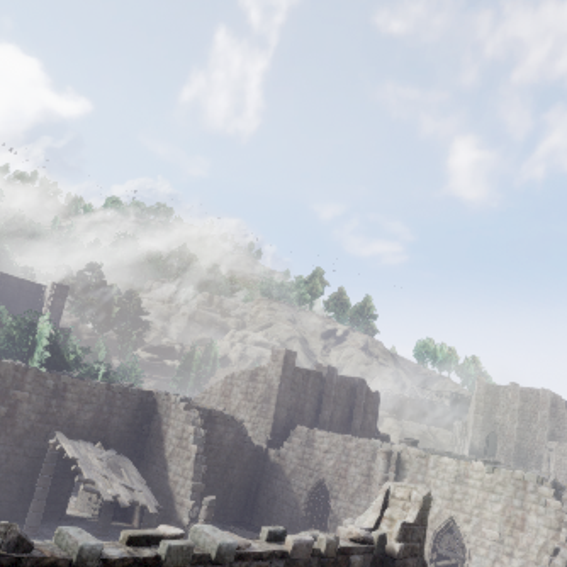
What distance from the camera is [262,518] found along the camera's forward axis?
3474 cm

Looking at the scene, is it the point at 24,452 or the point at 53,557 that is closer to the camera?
the point at 53,557

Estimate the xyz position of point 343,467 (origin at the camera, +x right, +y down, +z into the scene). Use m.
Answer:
(3.51, 10.98, 31.97)

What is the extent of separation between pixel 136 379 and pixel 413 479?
157 feet

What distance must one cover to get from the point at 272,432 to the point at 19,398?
17221 millimetres

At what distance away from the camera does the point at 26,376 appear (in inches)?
1011

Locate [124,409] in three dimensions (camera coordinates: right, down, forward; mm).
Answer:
(-8719, 7039, 29400)

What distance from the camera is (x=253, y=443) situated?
118 feet

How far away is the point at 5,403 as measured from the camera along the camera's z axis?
81.9ft

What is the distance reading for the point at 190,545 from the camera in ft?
27.6

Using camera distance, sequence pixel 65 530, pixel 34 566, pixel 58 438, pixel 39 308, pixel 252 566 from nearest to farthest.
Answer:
pixel 34 566, pixel 65 530, pixel 252 566, pixel 58 438, pixel 39 308

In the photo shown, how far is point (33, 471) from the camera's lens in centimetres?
2577

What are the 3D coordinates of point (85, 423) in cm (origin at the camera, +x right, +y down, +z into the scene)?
(-1028, 737, 2779)

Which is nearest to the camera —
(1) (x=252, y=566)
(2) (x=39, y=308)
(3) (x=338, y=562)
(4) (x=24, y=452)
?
(1) (x=252, y=566)

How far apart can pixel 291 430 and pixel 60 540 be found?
28.9 meters

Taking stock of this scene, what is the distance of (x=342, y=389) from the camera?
4345 centimetres

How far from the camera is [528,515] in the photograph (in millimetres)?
24790

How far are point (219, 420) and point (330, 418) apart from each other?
37.1 feet

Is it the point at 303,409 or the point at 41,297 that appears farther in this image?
the point at 41,297

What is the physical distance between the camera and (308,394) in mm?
40367

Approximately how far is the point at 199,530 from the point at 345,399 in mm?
35534

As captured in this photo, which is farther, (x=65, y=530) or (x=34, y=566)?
(x=65, y=530)

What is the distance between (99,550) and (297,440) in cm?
2849
